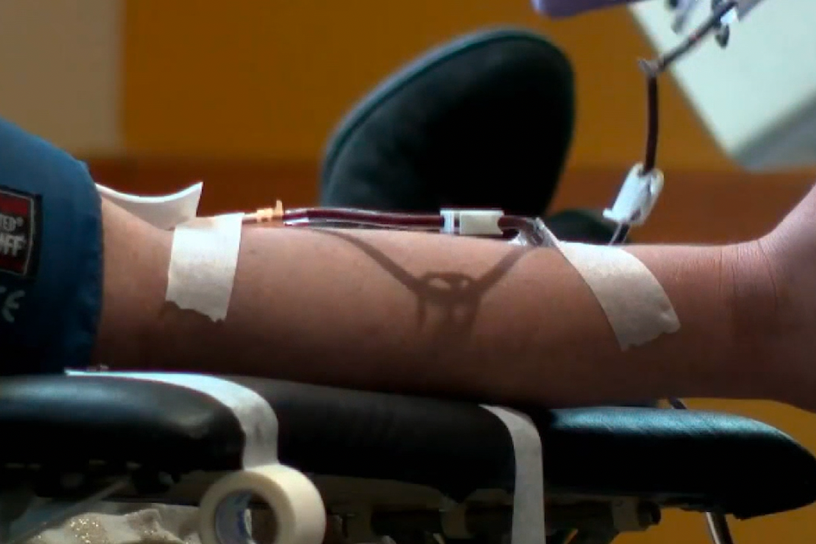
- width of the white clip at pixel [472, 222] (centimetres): 1.1
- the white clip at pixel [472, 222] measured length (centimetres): 2.4
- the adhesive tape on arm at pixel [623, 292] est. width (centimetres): 2.6
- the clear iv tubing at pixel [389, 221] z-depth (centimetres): 74.8
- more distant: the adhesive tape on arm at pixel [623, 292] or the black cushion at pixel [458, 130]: black cushion
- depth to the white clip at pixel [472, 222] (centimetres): 72.4
